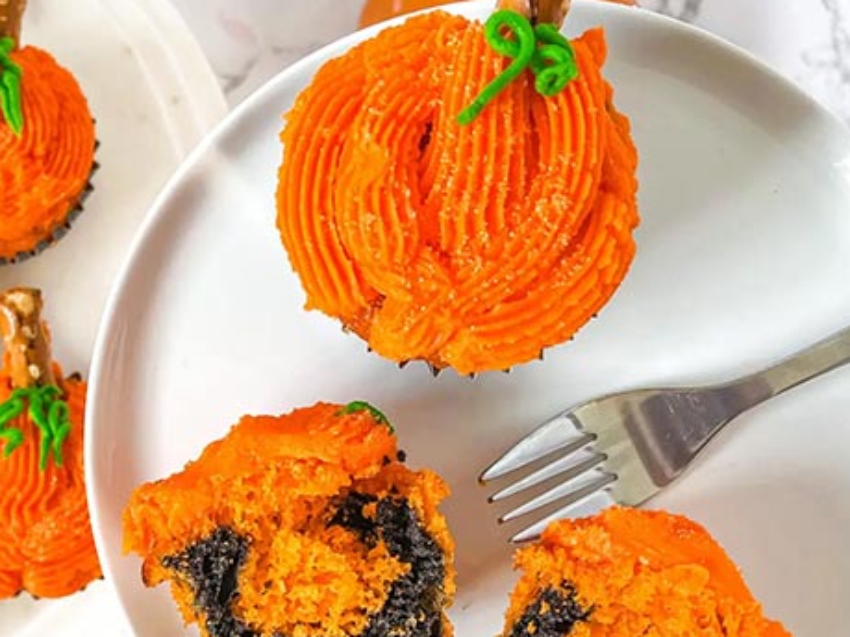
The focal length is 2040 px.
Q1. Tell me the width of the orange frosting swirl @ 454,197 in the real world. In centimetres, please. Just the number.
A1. 6.4

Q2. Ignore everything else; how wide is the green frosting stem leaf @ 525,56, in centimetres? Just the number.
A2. 2.0

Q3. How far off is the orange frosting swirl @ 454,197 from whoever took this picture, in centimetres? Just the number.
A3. 40.7

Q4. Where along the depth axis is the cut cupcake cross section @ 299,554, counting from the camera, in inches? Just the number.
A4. 16.5

